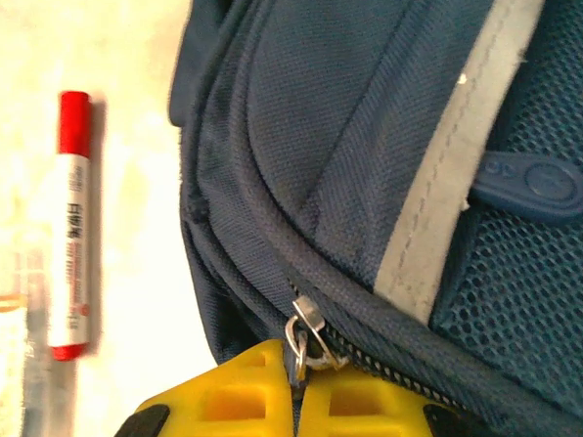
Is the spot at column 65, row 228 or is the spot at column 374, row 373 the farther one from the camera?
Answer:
The spot at column 65, row 228.
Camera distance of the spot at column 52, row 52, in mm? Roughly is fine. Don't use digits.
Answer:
Two hundred forty-one millimetres.
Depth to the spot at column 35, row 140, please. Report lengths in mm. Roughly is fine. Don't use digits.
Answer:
Two hundred thirty-one millimetres.
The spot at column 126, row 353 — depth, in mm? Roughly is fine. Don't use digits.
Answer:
One hundred ninety-four millimetres.
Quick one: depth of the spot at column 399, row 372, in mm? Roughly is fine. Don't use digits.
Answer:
Sixty-seven millimetres.
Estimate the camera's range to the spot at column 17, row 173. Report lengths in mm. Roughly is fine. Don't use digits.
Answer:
Two hundred thirty millimetres.
